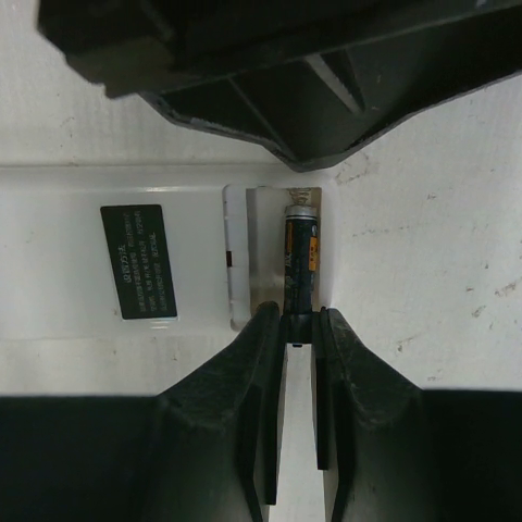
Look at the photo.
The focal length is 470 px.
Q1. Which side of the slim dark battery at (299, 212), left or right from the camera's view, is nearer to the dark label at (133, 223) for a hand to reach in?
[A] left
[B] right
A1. [A]

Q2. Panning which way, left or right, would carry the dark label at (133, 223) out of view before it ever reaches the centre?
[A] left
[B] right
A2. [B]

